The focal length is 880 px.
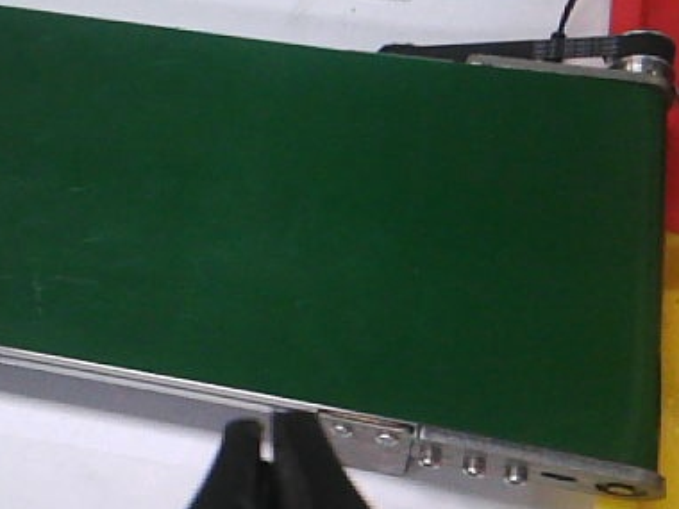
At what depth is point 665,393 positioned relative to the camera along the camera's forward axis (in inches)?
14.63

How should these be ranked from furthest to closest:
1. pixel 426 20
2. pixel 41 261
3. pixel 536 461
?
pixel 426 20, pixel 41 261, pixel 536 461

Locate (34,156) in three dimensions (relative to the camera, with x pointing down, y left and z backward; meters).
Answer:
(-0.039, 0.120, -0.338)

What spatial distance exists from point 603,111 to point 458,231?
76 millimetres

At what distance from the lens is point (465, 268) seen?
1.051 feet

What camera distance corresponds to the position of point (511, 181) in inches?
13.20

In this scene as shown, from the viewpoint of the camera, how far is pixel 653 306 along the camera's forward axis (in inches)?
12.44

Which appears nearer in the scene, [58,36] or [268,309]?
[268,309]

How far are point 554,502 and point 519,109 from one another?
153mm

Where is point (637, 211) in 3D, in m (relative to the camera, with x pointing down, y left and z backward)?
(-0.016, -0.107, -0.330)

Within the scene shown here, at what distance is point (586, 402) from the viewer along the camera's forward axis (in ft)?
0.986

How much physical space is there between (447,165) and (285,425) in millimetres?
239

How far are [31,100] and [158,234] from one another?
8.3 cm

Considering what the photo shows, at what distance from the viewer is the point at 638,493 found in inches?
11.80

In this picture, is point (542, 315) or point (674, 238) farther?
point (674, 238)

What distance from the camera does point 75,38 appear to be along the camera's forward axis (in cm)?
36.1

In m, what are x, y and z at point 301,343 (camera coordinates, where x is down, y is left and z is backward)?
(0.031, 0.013, -0.308)

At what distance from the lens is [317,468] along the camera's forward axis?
0.096 metres

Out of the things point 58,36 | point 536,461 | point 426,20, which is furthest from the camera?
point 426,20

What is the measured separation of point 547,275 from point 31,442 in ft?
0.717

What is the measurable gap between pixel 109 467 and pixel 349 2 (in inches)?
10.27

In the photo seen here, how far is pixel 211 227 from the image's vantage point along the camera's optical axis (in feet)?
1.069

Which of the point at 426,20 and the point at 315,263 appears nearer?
the point at 315,263
